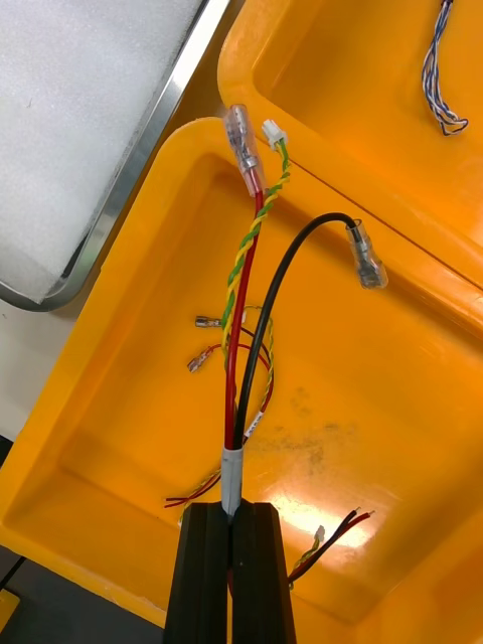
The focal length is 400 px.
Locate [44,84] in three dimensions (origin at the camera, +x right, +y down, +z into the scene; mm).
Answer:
(-111, -140, 231)

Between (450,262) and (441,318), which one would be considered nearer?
(450,262)

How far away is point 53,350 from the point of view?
29.7 centimetres

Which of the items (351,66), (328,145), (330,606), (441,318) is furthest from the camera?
(330,606)

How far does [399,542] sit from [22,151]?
0.399m

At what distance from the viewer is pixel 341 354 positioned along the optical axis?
0.274 metres

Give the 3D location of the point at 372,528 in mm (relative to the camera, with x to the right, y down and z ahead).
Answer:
(113, 168, 319)

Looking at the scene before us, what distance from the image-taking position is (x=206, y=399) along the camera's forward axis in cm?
29.4

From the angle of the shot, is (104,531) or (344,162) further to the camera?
(104,531)

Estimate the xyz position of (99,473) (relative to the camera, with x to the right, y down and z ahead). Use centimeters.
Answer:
(-11.0, 12.5, 32.5)

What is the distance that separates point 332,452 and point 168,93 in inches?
10.30

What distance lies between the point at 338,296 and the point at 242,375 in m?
0.087

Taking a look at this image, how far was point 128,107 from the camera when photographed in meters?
0.231

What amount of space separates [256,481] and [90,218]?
22.9cm

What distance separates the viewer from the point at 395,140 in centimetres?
23.0

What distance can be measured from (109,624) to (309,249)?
1.767m

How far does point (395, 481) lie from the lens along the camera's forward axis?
30.3cm

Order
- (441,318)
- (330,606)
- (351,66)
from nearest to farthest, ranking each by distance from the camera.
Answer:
(351,66) → (441,318) → (330,606)

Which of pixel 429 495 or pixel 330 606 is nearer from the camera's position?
pixel 429 495

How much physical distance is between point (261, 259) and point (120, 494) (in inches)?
8.96

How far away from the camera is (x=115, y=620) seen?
1459 mm

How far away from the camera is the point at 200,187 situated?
9.34 inches

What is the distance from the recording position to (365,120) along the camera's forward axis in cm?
22.8
